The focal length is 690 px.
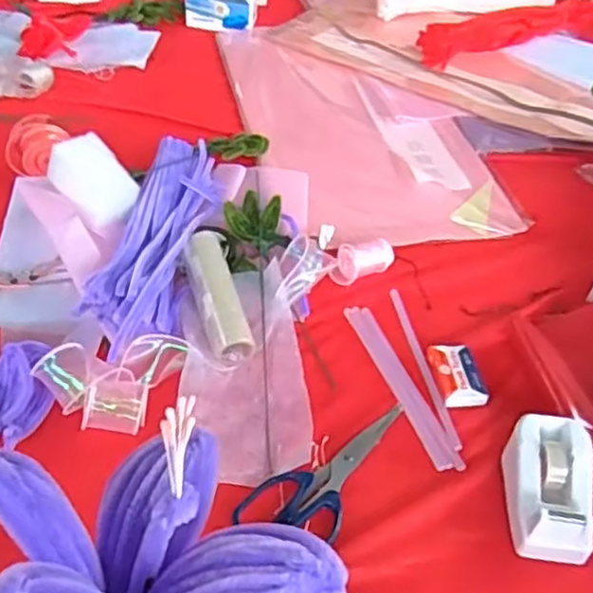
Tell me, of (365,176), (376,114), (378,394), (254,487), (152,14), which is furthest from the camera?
(152,14)

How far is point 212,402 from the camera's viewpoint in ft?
1.870

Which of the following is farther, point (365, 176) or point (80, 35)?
point (80, 35)

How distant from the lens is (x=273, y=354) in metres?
0.607

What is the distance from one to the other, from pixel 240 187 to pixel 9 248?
0.256 metres

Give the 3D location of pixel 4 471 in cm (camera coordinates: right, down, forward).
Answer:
(-7.8, 4.7, 17.6)

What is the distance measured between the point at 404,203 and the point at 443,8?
0.527m

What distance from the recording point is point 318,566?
0.171 metres

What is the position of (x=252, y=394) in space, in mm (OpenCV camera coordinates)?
(-38, 84, 581)

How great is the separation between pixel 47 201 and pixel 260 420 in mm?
337

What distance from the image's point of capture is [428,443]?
55.8 cm

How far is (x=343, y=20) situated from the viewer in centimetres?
115.8

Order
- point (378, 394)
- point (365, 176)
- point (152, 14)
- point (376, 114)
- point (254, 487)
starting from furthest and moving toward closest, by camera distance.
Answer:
point (152, 14), point (376, 114), point (365, 176), point (378, 394), point (254, 487)

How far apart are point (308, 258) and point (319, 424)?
17.2cm

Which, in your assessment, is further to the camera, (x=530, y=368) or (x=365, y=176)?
(x=365, y=176)

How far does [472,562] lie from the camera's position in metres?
0.485

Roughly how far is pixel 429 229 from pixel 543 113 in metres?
0.309

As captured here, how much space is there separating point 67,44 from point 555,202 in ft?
2.267

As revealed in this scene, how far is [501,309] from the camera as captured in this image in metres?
0.675

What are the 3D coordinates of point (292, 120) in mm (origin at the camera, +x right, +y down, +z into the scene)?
(-7, -223, 908)

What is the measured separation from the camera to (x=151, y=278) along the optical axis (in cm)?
60.6

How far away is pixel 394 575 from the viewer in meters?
0.469

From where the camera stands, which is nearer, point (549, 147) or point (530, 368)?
point (530, 368)
